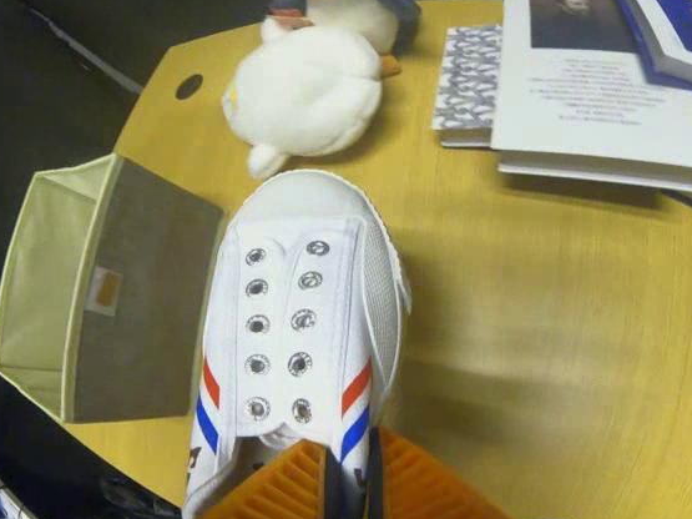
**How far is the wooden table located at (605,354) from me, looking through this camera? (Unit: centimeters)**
27.9

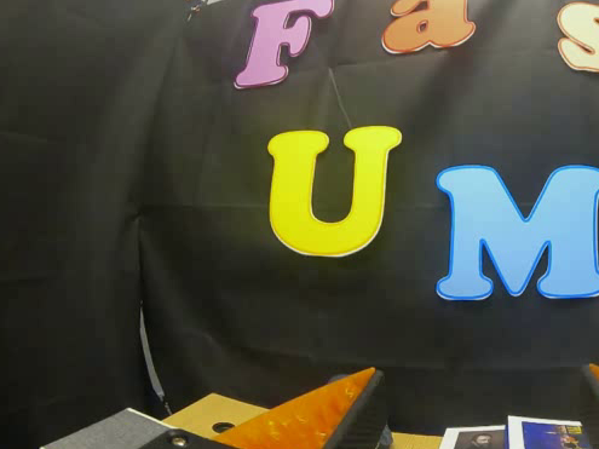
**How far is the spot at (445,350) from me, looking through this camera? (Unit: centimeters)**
75.3

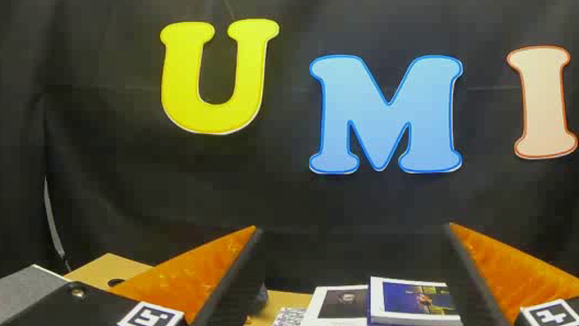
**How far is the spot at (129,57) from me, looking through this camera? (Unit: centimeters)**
96.0

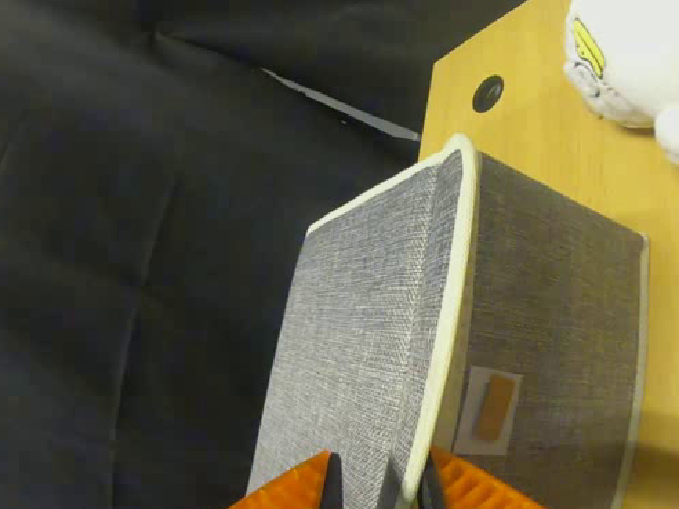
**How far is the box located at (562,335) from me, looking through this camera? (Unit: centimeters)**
19.9

